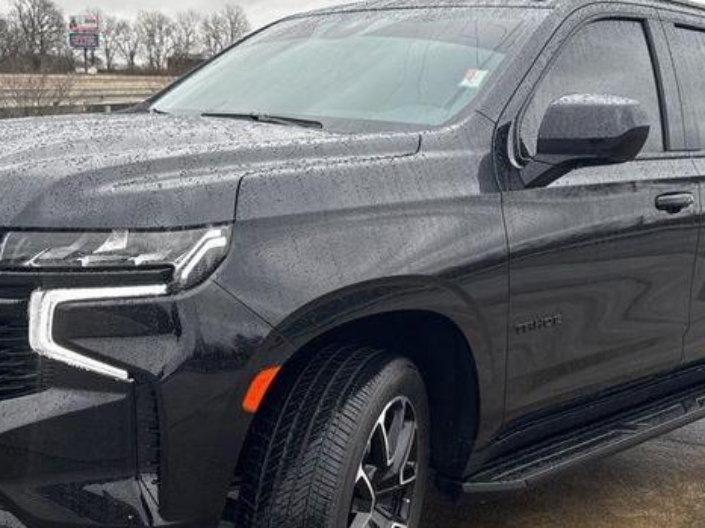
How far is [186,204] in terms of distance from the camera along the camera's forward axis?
7.31 ft

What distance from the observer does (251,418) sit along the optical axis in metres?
2.34

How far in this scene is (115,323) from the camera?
214 centimetres

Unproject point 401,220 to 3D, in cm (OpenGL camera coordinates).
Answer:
(13, 11, -265)

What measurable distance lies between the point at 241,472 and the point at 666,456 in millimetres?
2724

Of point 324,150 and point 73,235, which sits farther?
point 324,150

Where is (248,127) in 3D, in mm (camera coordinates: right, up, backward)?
(-311, 405, -3045)

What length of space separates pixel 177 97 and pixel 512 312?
1706mm

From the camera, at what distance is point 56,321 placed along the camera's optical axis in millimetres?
2137

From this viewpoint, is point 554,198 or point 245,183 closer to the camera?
point 245,183

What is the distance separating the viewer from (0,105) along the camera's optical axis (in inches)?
1681

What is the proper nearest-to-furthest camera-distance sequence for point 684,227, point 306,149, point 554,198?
point 306,149
point 554,198
point 684,227

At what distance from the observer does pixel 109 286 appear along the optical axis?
2.15m

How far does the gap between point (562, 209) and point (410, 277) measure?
0.77 meters

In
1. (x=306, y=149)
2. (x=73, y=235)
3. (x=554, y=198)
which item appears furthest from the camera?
(x=554, y=198)

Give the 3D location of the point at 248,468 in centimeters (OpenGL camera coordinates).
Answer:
(-26, -51, -248)

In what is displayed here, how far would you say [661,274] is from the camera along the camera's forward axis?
363 cm

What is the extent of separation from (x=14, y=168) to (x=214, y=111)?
134 centimetres

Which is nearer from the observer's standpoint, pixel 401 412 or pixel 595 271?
pixel 401 412

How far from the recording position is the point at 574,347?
326cm

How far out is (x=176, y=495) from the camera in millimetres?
2232

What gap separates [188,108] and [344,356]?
150 centimetres

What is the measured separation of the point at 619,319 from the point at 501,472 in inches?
28.4
